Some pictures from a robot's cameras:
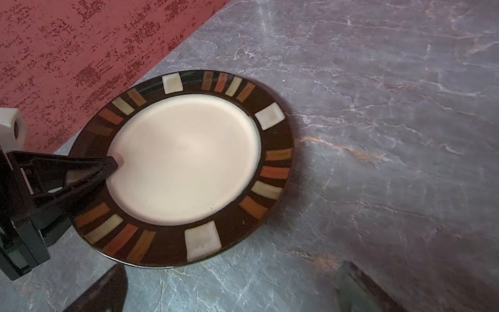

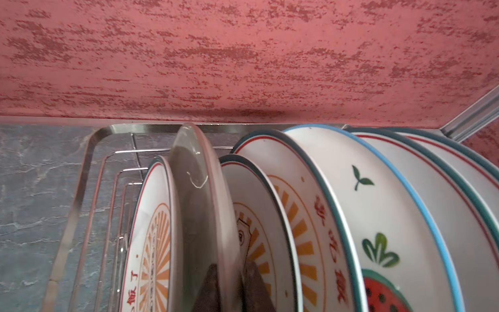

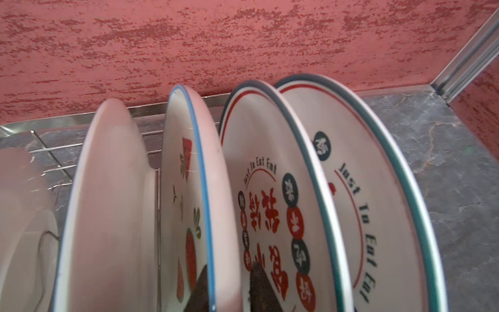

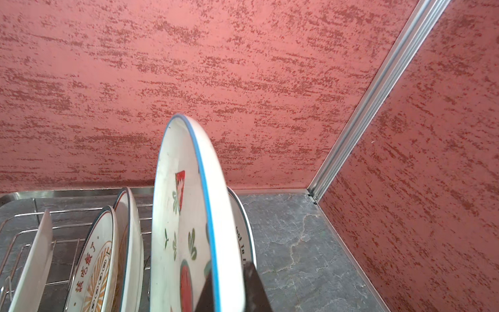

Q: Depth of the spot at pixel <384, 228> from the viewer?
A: 0.548 metres
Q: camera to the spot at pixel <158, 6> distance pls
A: 0.302 metres
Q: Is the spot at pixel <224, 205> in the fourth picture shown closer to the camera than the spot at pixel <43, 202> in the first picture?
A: yes
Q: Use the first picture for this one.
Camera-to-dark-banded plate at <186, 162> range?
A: 0.230 metres
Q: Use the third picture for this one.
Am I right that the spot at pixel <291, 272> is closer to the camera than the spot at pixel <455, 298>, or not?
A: yes
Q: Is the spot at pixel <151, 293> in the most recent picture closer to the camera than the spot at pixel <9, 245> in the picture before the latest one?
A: no
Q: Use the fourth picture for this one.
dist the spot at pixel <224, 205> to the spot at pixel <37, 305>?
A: 0.237 metres
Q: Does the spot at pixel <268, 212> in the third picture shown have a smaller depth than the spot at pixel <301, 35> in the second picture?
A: yes
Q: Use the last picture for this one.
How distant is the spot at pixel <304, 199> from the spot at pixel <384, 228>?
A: 0.187 metres
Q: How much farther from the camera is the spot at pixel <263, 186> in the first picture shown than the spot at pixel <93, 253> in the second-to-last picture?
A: 0.126 metres
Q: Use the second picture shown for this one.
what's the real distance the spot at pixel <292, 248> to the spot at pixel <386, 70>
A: 0.370 metres
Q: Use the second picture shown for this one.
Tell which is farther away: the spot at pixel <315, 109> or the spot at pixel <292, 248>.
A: the spot at pixel <315, 109>
